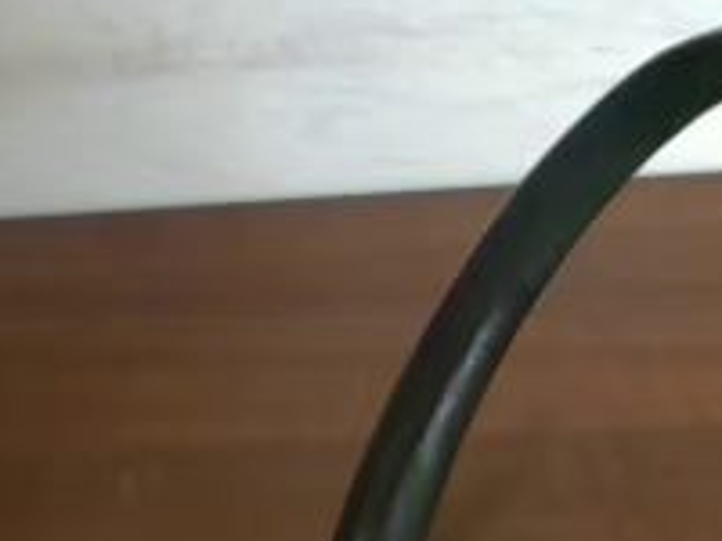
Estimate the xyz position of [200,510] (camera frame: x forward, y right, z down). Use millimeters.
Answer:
(606, -84, 125)

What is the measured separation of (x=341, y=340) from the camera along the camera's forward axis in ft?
2.116

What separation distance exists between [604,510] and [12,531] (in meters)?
0.308

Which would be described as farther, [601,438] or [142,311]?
[142,311]

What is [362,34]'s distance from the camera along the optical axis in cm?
57.4

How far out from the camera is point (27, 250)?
710 millimetres

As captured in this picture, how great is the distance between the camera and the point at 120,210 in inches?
28.15

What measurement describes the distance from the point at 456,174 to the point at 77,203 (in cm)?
23.1

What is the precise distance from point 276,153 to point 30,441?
0.210 metres

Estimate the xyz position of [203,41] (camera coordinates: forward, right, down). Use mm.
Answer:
(583, -78, -113)

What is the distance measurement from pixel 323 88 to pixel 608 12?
0.149 meters

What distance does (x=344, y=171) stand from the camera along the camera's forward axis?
0.676m

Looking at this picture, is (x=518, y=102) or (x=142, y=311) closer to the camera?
(x=518, y=102)

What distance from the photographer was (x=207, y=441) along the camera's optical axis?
62.5 centimetres

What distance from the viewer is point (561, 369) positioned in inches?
24.25

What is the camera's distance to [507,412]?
0.607m

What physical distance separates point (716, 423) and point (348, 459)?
18.7cm

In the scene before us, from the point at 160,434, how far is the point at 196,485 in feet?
0.123

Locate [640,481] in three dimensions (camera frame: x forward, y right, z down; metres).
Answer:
(0.578, 0.138, 0.104)

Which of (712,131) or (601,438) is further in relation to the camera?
(712,131)

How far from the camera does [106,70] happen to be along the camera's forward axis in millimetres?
605
